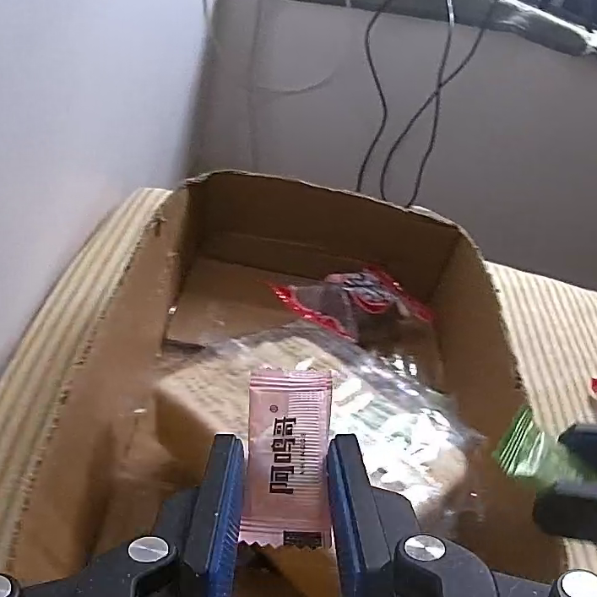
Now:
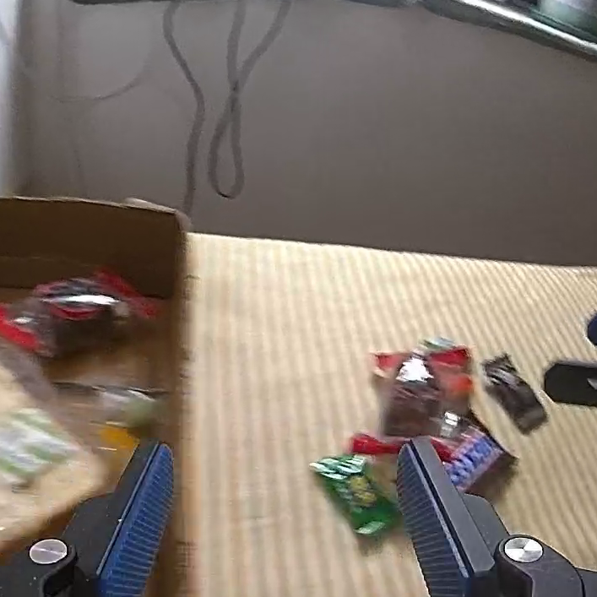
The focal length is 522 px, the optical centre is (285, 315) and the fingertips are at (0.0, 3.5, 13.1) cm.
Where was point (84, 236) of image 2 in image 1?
[356, 231]
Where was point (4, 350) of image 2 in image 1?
[322, 333]
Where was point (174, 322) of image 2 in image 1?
[469, 329]
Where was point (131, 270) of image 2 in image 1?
[396, 271]
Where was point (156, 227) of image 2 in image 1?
[437, 236]
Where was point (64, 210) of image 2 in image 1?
[345, 202]
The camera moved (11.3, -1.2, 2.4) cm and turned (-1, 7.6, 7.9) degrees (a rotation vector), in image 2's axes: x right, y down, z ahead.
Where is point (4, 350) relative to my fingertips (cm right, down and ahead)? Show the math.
In image 1: (322, 333)
Lens distortion: too large to triangulate
Estimated depth ≈ 21.2 cm
Right of the camera ≈ -12.8 cm
Down from the camera ≈ 1.6 cm
Offset = (right, down, depth) - fingertips = (-12.8, 1.6, 21.2) - (0.0, 3.5, 13.1) = (-12.8, -1.9, 8.1) cm
Between the fingers? no
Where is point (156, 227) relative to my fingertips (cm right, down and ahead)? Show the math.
In image 1: (437, 236)
Lens distortion: small
With the camera's turn undone = (437, 236) rotated by (1, -7.6, -7.9) degrees = (352, 214)
Disparity in x = 352 - 156 = 196 px
Pixels from centre = 352 - 285 = 67 px
Depth = (focal length · move right - pixels from centre · move ahead) / disparity = (522 · 11.3 - 67 · 2.4) / 196 = (5898.6 - 160.8) / 196 = 5737.8 / 196 = 29.3 cm
Right of the camera ≈ -7.5 cm
Down from the camera ≈ -5.1 cm
Offset = (right, down, depth) - fingertips = (-7.5, -5.1, 29.3) - (0.0, 3.5, 13.1) = (-7.5, -8.6, 16.2) cm
Between the fingers? no
